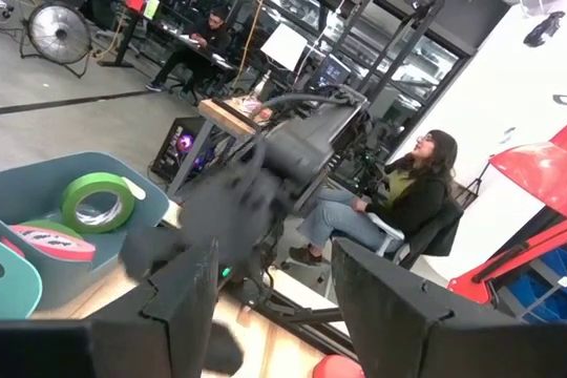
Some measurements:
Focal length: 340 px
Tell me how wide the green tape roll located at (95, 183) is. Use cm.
11.6 centimeters

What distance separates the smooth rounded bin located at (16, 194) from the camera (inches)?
19.8 inches

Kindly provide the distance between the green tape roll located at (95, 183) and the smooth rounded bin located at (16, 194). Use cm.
11.1 centimeters

